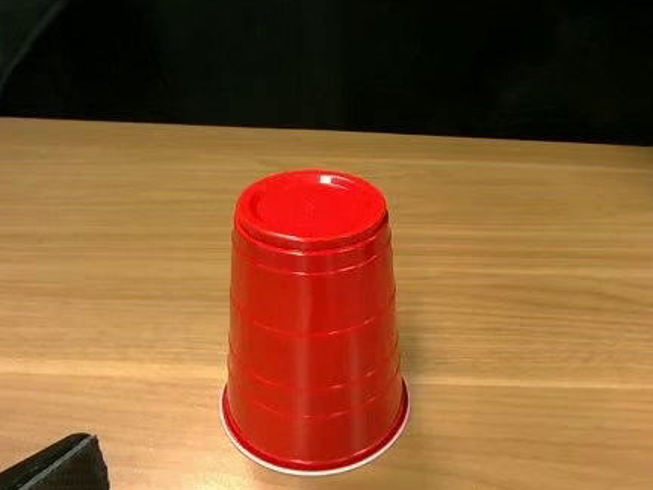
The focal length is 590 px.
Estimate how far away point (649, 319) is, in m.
0.37
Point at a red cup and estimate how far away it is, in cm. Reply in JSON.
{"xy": [316, 395], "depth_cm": 24.7}
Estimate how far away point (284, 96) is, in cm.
67.6
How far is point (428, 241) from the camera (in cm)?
43.8
